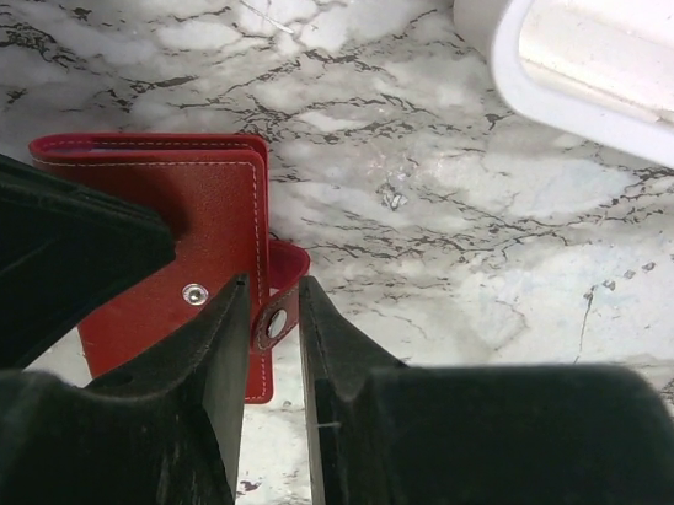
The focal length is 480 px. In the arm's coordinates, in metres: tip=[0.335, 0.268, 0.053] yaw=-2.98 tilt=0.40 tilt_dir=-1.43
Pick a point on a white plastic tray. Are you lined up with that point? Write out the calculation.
White plastic tray: pixel (572, 11)
Going straight down, the gripper lands at: (275, 264)
Error right in the picture ~ 0.092 m
Error up in the picture ~ 0.076 m
Picture right, in the arm's axes = (cos(yaw), sin(yaw)) = (cos(-2.98), sin(-2.98)) = (-0.987, -0.161)
Picture up, in the arm's axes = (-sin(yaw), cos(yaw)) = (0.161, -0.987)
Move = error right * picture right + error up * picture up = 0.092 * (-0.987, -0.161) + 0.076 * (0.161, -0.987) = (-0.079, -0.090) m
Target = tip + move = (0.335, 0.268) + (-0.079, -0.090) = (0.256, 0.178) m
Length of the move = sqrt((-0.079)**2 + (-0.090)**2) = 0.120 m
Lined up (within 0.02 m)? 0.120 >= 0.02, so no
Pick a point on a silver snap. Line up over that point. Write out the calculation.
Silver snap: pixel (194, 294)
Going straight down, the gripper lands at: (275, 264)
Error right in the picture ~ -0.027 m
Error up in the picture ~ -0.011 m
Picture right, in the arm's axes = (cos(yaw), sin(yaw)) = (cos(-2.98), sin(-2.98)) = (-0.987, -0.161)
Picture up, in the arm's axes = (-sin(yaw), cos(yaw)) = (0.161, -0.987)
Move = error right * picture right + error up * picture up = -0.027 * (-0.987, -0.161) + (-0.011) * (0.161, -0.987) = (0.025, 0.015) m
Target = tip + move = (0.335, 0.268) + (0.025, 0.015) = (0.360, 0.283) m
Length of the move = sqrt(0.025**2 + 0.015**2) = 0.029 m
Lined up before moving (within 0.02 m)? 0.029 >= 0.02, so no
